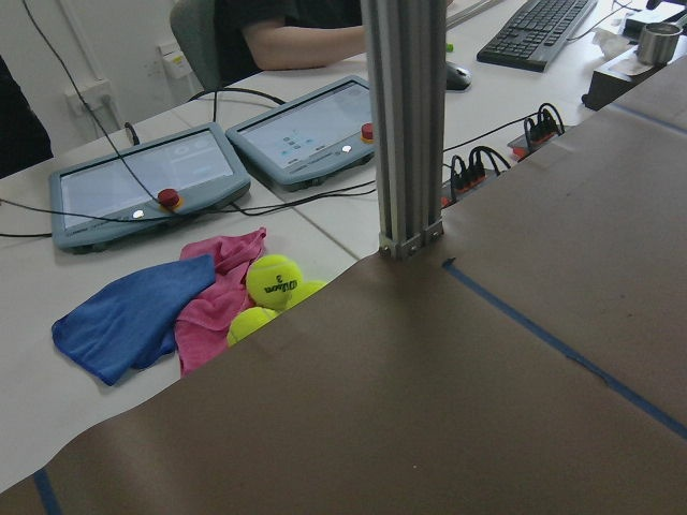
Find the depth of the point at (112,250).
72.4 centimetres.
Where in the image do you see the aluminium post, and how far from the camera (in centimetres)?
(409,118), 41.6 centimetres
From this vantage point, how far off is the point at (79,449)?
39.8 centimetres.
